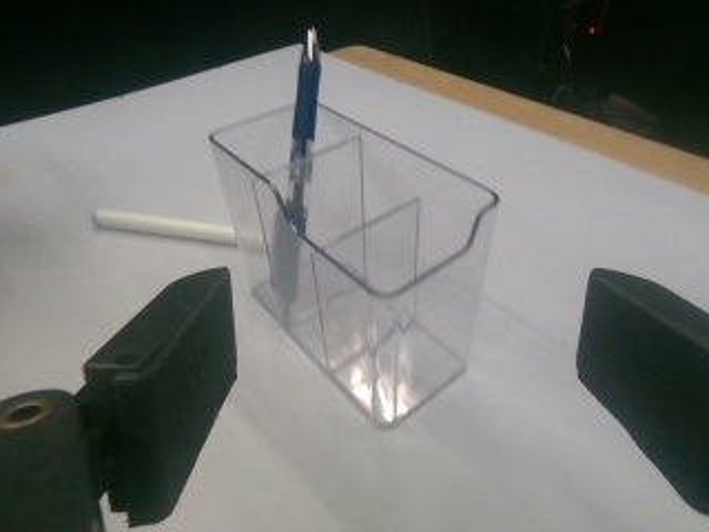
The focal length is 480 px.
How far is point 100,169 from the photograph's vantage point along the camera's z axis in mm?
417

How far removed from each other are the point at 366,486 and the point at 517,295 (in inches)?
5.64

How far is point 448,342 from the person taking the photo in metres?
0.211

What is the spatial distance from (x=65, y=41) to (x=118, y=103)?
17.1cm

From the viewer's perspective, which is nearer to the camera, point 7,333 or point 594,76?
point 7,333

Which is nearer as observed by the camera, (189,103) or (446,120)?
(446,120)

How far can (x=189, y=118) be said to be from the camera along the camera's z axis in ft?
1.615

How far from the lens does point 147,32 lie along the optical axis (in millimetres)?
685

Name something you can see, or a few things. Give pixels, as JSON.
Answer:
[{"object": "holder", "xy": [384, 289]}]

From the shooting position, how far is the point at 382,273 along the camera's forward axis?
22.4 centimetres

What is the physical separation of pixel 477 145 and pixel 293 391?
0.288 m

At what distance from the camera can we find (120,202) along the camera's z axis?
0.376 m

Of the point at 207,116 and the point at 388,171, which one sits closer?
the point at 388,171

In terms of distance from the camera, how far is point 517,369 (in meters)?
0.244

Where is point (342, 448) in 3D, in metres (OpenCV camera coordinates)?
(-0.005, 0.082, 0.215)

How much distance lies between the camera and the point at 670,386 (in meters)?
0.073

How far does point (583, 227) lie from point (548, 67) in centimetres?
170.5

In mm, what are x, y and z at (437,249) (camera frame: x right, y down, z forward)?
(38, -8, 220)
